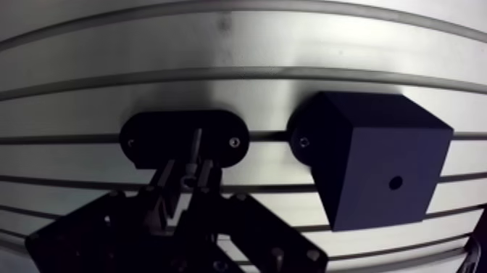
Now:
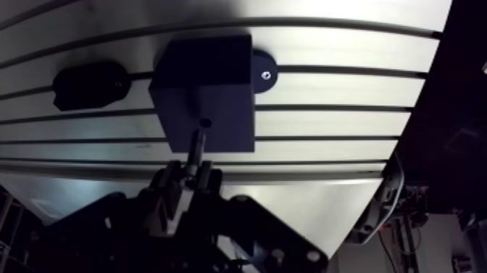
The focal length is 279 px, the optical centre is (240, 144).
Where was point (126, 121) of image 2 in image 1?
hidden
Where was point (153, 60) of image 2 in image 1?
[288, 116]
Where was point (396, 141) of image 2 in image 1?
[481, 210]
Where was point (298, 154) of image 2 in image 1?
[403, 239]
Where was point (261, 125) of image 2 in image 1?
hidden
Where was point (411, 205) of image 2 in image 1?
out of view
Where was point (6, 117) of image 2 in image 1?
[18, 173]
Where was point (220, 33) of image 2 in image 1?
[374, 88]
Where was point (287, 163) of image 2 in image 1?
[386, 253]
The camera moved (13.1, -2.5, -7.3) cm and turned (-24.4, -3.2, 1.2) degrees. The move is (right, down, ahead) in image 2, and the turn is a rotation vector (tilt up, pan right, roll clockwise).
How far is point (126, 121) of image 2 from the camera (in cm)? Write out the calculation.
Same point in image 1: hidden, so can't triangulate
Depth by eye ~ 32.0 cm
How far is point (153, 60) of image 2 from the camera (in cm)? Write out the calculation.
Same point in image 1: (288, 116)
Lens distortion: too large to triangulate
Depth by eye ~ 25.3 cm
